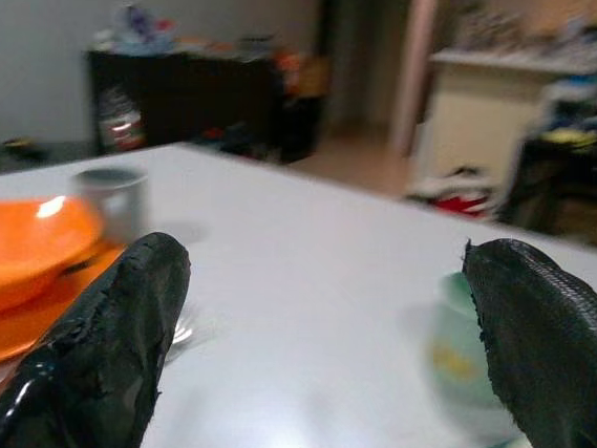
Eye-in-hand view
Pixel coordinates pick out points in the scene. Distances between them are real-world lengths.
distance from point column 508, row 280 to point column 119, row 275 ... 7 centimetres.
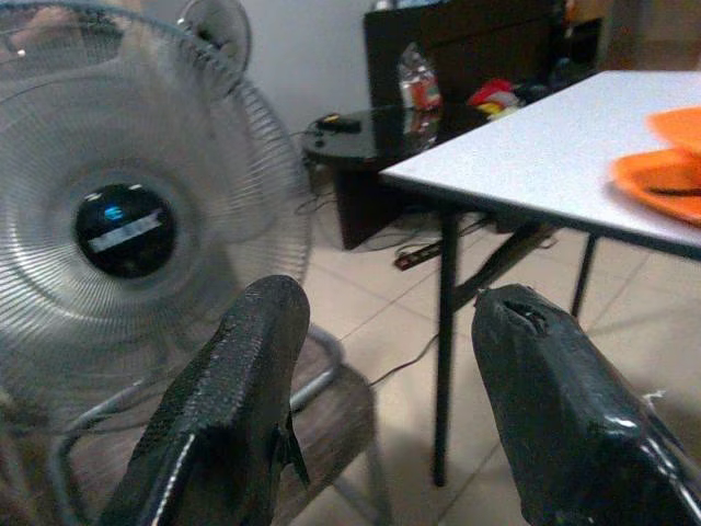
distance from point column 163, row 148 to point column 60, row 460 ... 43 centimetres.
